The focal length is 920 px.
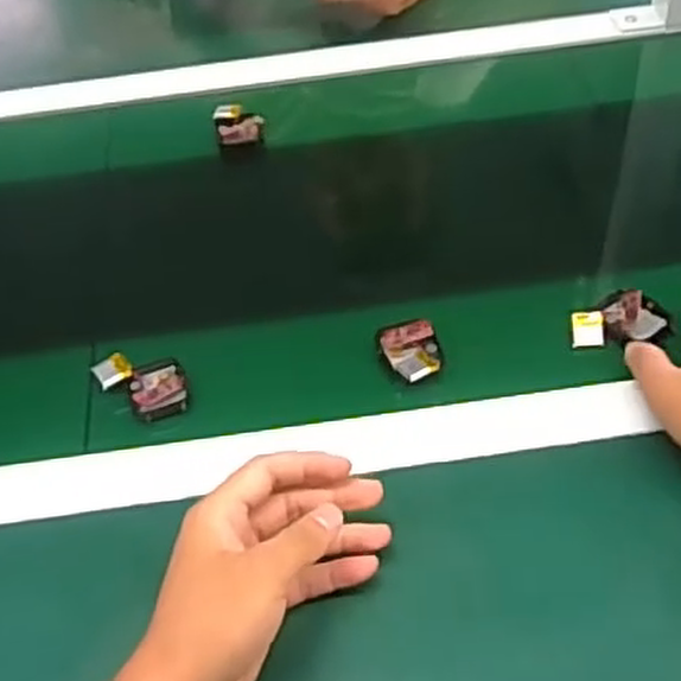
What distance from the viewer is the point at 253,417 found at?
566 mm

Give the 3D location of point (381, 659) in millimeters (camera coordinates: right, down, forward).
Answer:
(20, 155, 438)

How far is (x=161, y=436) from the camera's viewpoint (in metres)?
0.55

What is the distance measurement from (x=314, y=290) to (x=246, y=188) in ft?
0.55

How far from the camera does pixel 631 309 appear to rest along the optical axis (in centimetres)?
57.9

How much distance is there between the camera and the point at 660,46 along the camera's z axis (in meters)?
0.89

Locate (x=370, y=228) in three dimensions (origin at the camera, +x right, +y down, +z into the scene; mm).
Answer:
(40, -150, 1269)

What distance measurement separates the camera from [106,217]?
1259 mm

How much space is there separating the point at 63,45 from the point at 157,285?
0.40 metres

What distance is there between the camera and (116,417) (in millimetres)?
563

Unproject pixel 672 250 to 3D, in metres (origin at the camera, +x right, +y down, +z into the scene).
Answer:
(0.333, -0.088, 0.943)

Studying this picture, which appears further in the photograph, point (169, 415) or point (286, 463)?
point (169, 415)

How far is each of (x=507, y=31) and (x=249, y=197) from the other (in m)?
0.50

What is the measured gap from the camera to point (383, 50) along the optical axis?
0.87m

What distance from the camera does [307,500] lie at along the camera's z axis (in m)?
0.46

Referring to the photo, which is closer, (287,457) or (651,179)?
(287,457)

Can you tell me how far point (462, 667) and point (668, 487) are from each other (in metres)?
0.15

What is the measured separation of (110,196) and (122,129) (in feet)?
1.03

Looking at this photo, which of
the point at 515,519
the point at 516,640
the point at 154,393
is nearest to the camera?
the point at 516,640

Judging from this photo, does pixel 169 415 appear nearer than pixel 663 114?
Yes

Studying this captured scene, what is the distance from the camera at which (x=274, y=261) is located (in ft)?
4.26

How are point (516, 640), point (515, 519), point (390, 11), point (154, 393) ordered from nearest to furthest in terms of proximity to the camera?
point (516, 640)
point (515, 519)
point (154, 393)
point (390, 11)

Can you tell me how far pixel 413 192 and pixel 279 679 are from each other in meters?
0.92
